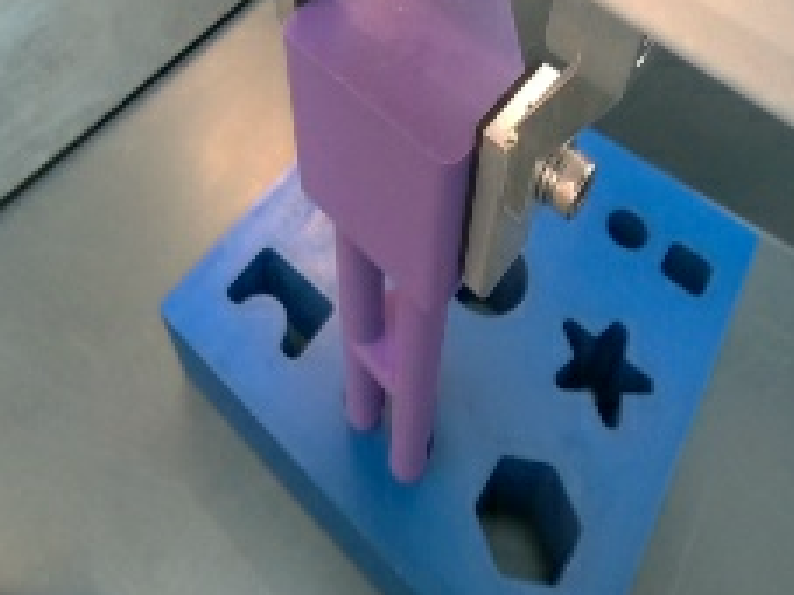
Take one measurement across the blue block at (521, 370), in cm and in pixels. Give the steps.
Real size ≈ 24.4 cm
Edges: (338, 536), (707, 203)
Size in pixels = sqrt((707 - 338)^2 + (536 - 203)^2) = 497 px
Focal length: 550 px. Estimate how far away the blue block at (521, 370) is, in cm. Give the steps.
Depth = focal length * real size / size in pixels = 550 * 24.4 / 497 = 27.0 cm
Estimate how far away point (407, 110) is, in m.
0.117
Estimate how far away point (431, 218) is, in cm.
12.0
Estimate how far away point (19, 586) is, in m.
0.264
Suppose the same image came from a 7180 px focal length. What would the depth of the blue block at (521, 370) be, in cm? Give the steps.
Depth = focal length * real size / size in pixels = 7180 * 24.4 / 497 = 352.5 cm
